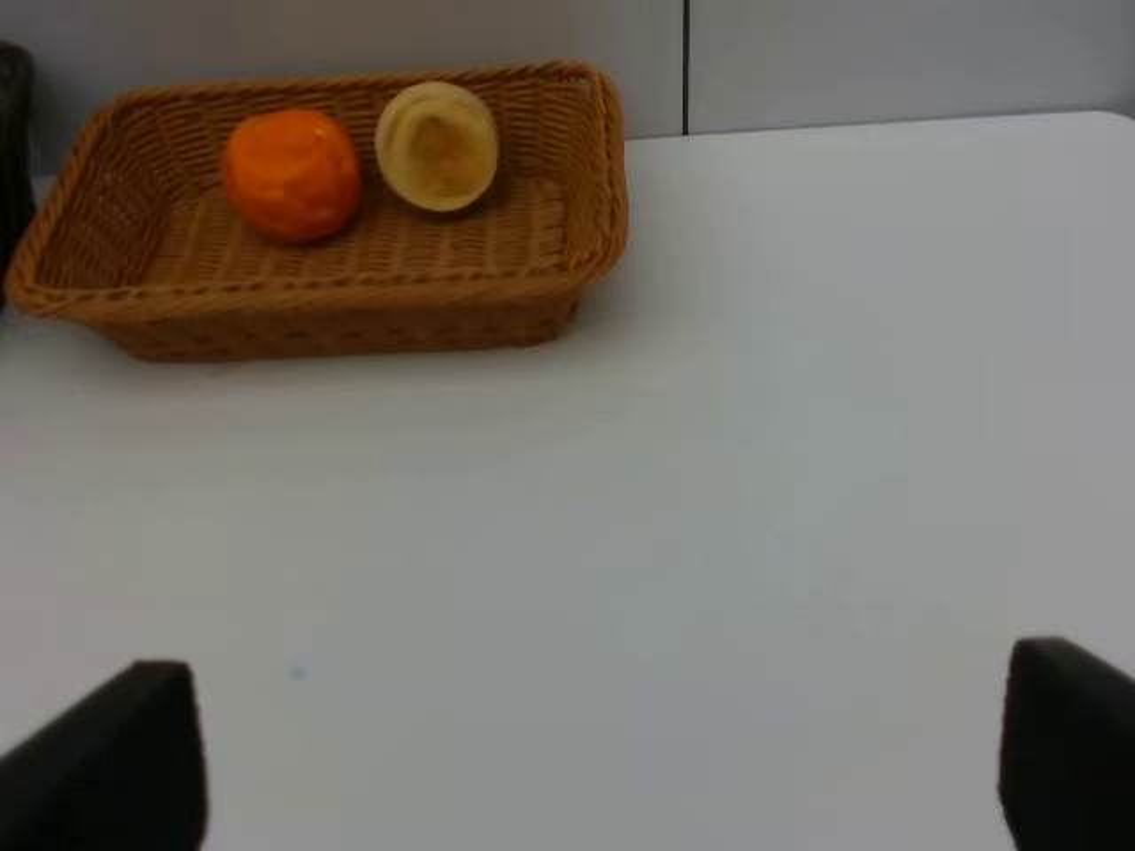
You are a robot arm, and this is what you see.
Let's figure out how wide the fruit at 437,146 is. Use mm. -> Roughly 64mm.
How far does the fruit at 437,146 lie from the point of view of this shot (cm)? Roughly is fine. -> Roughly 56cm.
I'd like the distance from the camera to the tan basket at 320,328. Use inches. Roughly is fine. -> Roughly 20in.
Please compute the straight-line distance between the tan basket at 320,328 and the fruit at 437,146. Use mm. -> Roughly 124mm.
